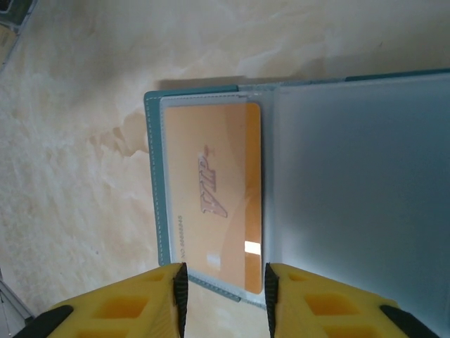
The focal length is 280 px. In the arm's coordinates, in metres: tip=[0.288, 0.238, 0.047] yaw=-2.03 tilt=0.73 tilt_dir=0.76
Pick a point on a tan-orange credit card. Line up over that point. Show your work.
Tan-orange credit card: pixel (213, 141)
Where the gripper would land: (272, 244)
Error right in the picture ≈ -0.031 m
Error up in the picture ≈ 0.042 m
Picture right, in the arm's axes = (cos(yaw), sin(yaw)) = (cos(-2.03), sin(-2.03)) = (-0.443, -0.896)
Picture up, in the arm's axes = (-sin(yaw), cos(yaw)) = (0.896, -0.443)
Move = error right × picture right + error up × picture up = -0.031 × (-0.443, -0.896) + 0.042 × (0.896, -0.443) = (0.051, 0.009) m
New position = tip + move = (0.288, 0.238) + (0.051, 0.009) = (0.339, 0.247) m
Distance to move = √(0.051² + 0.009²) = 0.052 m
Already lined up (within 0.02 m)? 0.052 ≥ 0.02, so no
